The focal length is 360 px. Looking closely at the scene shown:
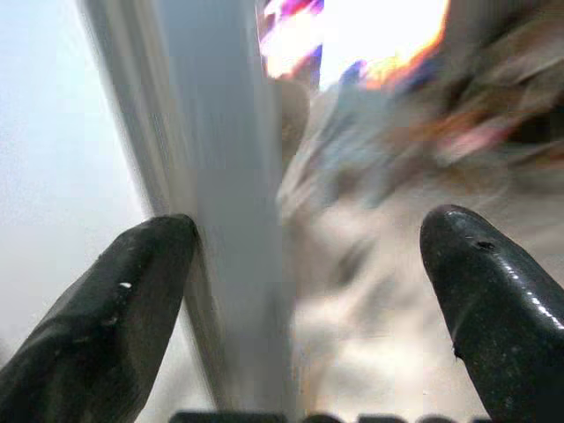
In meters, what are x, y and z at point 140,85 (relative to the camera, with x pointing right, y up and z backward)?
(-0.036, 0.032, -0.089)

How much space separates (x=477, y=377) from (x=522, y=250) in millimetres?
33

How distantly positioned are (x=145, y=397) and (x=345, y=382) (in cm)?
92.6

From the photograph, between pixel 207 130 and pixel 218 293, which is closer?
pixel 207 130

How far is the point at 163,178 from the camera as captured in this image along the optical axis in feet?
0.33

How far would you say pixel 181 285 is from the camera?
0.09 m

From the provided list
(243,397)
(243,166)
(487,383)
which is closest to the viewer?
(487,383)

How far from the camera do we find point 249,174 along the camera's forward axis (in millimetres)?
94

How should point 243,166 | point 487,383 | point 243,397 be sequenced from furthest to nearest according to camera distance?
point 243,397, point 243,166, point 487,383

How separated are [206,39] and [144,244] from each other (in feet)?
0.15

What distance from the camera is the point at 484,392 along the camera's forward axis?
74 mm

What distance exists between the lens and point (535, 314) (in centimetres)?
6.1

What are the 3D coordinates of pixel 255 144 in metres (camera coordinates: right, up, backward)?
(-0.008, 0.017, -0.091)

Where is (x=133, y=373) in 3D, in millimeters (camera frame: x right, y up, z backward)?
(-28, -29, -65)

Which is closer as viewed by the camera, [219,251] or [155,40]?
[155,40]

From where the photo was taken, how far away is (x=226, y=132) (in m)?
0.09

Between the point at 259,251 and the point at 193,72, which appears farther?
the point at 259,251

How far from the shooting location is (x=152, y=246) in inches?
3.02

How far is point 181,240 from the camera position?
0.09 m

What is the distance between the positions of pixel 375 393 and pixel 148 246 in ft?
3.11

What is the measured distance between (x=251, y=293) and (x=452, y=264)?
58mm

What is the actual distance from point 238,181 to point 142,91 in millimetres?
33

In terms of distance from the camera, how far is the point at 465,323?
76 millimetres
